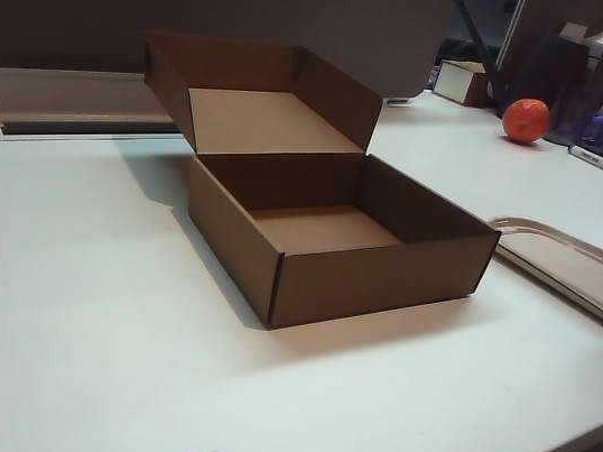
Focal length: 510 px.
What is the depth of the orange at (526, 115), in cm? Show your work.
Actual size: about 8.0 cm
Endpoints: (526, 98), (526, 144)
Apparent size = 144 - 98 = 46 px
Distance from the camera = focal length * actual size / apparent size = 510 * 8.0 / 46 = 88.7 cm
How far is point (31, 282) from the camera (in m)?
0.38
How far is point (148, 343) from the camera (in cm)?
33.8
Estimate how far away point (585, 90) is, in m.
0.93
